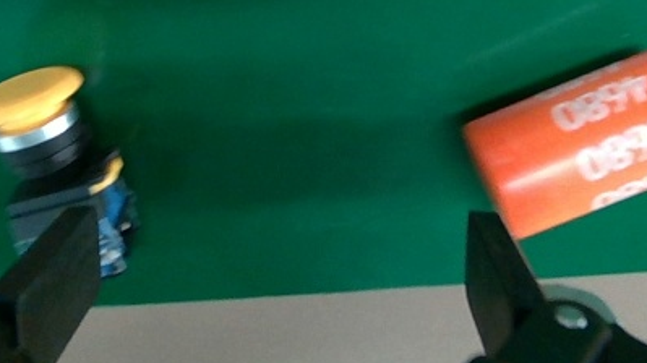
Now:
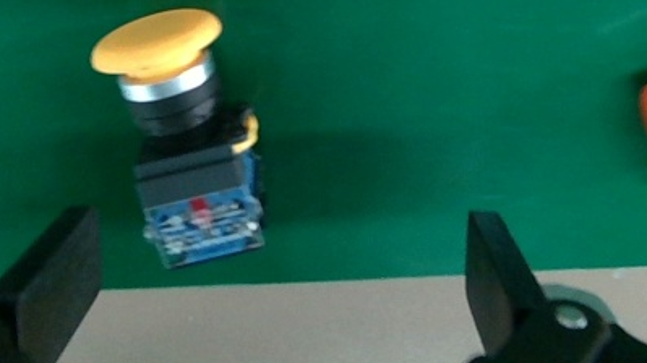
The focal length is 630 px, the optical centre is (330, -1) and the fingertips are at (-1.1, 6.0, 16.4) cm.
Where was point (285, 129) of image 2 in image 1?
[156, 167]
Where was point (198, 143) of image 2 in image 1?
[63, 184]
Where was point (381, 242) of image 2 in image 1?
[237, 266]
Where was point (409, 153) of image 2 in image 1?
[265, 186]
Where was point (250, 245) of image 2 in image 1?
[112, 271]
